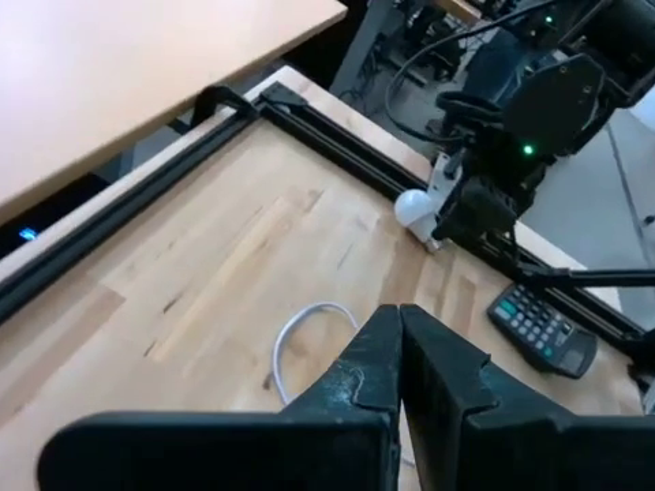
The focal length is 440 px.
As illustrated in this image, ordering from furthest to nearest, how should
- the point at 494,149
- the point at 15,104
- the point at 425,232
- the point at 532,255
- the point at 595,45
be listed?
1. the point at 532,255
2. the point at 425,232
3. the point at 15,104
4. the point at 494,149
5. the point at 595,45

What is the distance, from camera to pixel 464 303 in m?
0.614

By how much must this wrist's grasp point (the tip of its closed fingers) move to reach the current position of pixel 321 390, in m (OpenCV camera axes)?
(-0.020, 0.001, -0.044)

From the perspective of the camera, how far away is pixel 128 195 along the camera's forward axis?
479mm

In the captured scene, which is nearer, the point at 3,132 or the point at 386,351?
the point at 386,351

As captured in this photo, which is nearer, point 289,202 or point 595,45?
point 595,45

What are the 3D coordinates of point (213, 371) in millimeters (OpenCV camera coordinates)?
(-102, 115, 408)

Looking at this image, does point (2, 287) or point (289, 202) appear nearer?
point (2, 287)

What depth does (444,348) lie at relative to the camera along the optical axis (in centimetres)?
7.7

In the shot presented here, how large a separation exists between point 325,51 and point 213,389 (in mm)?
2322

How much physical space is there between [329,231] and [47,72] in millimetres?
380

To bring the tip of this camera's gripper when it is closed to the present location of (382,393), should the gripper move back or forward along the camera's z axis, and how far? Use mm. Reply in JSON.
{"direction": "back", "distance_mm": 45}

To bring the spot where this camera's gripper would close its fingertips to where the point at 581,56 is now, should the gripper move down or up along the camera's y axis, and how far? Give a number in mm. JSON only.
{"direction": "up", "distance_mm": 163}

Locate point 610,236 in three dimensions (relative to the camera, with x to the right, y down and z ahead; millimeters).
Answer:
(2164, -68, 3193)

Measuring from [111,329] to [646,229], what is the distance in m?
4.318

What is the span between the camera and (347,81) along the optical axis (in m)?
2.443

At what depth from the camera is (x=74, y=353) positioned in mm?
372

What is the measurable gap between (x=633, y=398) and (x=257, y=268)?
61.2 centimetres

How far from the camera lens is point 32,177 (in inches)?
17.45

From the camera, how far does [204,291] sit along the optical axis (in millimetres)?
457

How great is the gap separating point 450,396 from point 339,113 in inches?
30.03

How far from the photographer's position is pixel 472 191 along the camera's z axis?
1.388 feet

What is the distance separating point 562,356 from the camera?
582 mm

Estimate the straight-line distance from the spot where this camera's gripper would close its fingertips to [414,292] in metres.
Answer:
0.488

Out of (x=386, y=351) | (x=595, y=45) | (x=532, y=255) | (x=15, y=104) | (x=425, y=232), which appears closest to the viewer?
(x=386, y=351)

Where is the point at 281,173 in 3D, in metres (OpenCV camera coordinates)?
(-0.062, -0.100, 0.624)

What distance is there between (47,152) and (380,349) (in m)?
0.503
